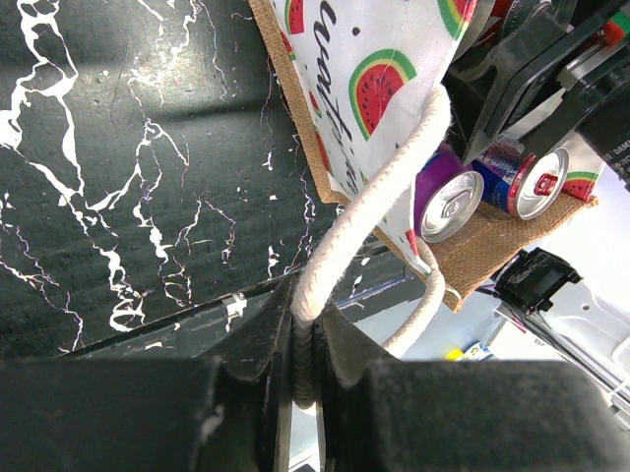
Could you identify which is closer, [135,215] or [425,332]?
[135,215]

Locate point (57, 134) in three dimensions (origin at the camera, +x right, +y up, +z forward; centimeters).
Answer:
(-13.9, 5.8, 21.1)

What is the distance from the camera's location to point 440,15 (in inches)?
4.59

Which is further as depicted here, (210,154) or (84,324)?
(84,324)

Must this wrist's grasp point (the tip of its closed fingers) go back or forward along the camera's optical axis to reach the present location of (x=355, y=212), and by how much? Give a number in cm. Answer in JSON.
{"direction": "back", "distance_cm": 4.6}

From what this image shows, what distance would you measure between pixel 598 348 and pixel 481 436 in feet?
1.69

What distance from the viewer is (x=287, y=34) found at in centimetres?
22.7

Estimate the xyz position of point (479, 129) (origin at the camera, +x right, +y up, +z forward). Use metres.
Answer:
(0.081, 0.051, 0.180)

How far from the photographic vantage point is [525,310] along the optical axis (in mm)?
488

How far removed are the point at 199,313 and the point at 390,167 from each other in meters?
0.29

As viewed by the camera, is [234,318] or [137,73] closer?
[137,73]

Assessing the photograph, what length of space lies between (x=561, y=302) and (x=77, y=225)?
1.668 ft

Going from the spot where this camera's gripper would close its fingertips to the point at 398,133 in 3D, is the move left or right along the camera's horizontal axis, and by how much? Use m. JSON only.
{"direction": "right", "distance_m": 0.039}

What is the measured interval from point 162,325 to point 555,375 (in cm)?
35.3

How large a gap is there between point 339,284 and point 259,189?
0.19 m

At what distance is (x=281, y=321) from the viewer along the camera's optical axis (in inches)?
3.87

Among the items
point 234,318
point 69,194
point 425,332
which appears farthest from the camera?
point 425,332

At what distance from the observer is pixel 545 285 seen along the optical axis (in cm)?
47.6

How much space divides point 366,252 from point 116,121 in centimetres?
29.9

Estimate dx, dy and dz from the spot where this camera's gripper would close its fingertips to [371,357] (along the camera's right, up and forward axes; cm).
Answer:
(1.4, -0.5, -7.2)

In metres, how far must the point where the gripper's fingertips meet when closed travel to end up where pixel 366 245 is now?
0.30

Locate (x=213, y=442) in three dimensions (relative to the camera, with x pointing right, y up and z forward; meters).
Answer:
(-0.008, -0.018, 0.033)

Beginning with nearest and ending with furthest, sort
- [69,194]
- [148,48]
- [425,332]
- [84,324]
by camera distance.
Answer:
[148,48] → [69,194] → [84,324] → [425,332]

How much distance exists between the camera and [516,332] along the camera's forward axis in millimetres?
921

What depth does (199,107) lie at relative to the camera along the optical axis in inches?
9.60

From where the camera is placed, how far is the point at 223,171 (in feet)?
0.92

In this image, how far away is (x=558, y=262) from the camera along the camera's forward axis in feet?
1.59
